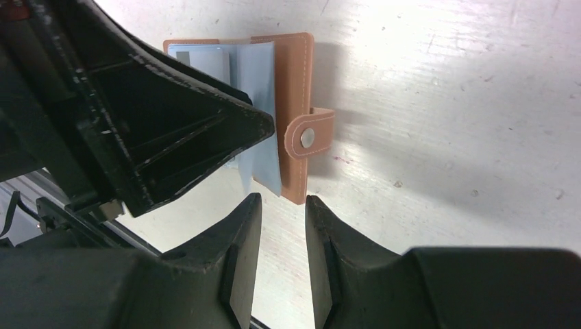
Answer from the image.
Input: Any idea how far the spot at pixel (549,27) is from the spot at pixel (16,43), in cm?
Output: 21.8 centimetres
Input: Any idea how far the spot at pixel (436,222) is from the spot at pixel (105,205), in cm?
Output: 18.5 centimetres
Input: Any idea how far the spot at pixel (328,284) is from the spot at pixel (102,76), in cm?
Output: 10.7 centimetres
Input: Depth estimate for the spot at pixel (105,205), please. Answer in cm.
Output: 12.2 centimetres
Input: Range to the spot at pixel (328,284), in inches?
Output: 2.7 inches
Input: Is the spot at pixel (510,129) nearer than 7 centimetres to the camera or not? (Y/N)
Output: N
